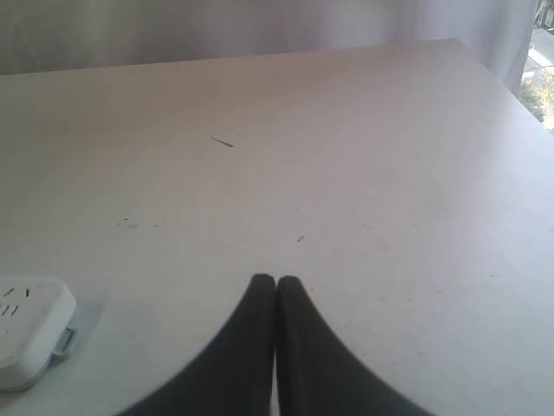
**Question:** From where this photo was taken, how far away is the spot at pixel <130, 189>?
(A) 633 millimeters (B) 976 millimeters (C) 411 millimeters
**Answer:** C

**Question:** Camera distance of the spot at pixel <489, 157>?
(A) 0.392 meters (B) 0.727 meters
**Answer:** A

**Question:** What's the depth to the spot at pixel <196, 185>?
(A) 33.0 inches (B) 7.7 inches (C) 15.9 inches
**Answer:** C

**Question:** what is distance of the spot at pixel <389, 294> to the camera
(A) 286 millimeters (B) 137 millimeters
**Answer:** A

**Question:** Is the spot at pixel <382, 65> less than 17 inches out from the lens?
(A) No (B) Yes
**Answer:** A

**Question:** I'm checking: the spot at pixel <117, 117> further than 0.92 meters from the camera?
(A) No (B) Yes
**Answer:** A

